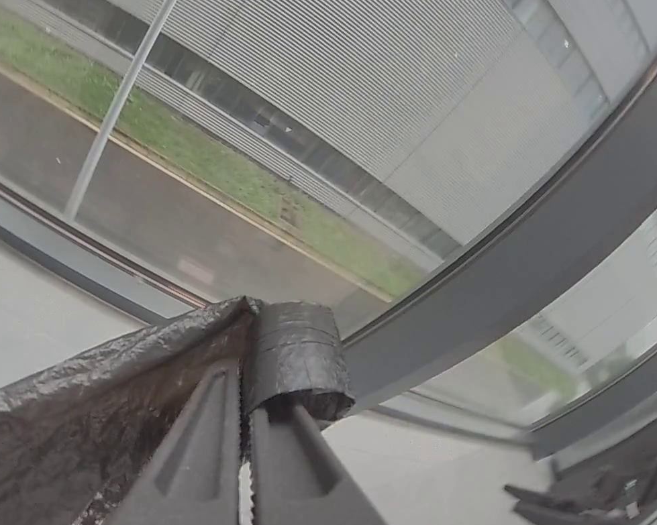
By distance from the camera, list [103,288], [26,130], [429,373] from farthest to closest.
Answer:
[429,373]
[103,288]
[26,130]

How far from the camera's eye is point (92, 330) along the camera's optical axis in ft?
1.90

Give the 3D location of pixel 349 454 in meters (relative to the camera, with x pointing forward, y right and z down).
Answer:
(0.889, 0.072, 0.497)

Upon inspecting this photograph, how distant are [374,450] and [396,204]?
0.70 metres

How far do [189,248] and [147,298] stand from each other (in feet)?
0.47

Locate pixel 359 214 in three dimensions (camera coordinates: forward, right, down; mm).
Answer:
(645, 58, -87)

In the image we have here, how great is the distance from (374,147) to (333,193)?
107mm

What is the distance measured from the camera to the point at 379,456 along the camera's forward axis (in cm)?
96.1

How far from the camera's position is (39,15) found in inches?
12.18

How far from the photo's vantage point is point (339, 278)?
756 mm

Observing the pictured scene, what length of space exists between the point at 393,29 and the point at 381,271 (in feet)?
1.55

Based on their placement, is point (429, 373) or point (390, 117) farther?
point (429, 373)

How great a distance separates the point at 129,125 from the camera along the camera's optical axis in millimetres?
465

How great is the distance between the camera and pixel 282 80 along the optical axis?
1.498 feet

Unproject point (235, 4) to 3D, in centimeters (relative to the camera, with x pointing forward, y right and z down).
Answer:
(37.0, -11.1, -34.3)

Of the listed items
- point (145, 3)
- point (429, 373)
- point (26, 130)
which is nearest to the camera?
point (145, 3)

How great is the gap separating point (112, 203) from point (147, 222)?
78 millimetres

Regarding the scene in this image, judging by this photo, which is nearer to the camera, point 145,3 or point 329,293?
point 145,3

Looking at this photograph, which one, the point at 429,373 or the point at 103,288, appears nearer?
the point at 103,288

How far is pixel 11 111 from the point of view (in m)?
0.40

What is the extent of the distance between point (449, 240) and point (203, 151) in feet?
1.67

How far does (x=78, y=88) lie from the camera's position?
404 mm

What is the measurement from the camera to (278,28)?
403 millimetres
